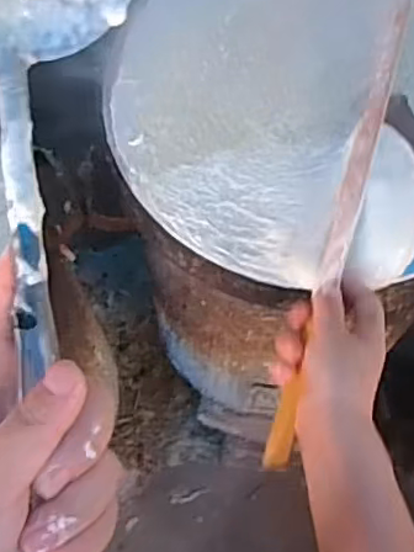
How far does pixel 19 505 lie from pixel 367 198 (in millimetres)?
402

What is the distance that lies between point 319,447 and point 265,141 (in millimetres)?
278

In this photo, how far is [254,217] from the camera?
0.595 meters

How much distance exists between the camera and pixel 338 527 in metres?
0.432

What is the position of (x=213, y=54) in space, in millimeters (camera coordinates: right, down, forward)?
(6, -197, 654)

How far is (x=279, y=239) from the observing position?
58.7 centimetres

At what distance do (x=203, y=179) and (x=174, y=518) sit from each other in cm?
93.4

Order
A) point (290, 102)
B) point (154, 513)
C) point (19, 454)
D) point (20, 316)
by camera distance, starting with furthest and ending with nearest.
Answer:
point (154, 513) → point (290, 102) → point (20, 316) → point (19, 454)

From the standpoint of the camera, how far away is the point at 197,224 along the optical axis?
1.957 ft

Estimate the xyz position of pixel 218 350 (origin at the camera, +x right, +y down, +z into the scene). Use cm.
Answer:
(1.3, 8.7, 82.8)

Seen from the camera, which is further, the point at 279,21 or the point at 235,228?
the point at 279,21

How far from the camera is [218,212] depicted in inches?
23.59

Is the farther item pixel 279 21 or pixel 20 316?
pixel 279 21

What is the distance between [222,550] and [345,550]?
0.972m

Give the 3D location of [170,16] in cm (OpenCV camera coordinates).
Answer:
(-3.3, -23.3, 66.2)

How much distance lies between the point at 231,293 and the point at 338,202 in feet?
0.393

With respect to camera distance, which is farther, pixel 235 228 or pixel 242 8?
pixel 242 8

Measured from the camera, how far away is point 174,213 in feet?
1.973

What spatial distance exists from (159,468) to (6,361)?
1.155 metres

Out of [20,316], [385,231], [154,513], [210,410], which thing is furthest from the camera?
[154,513]

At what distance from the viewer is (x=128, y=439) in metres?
1.393

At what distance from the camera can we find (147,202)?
60.7 centimetres

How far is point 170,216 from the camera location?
1.971ft
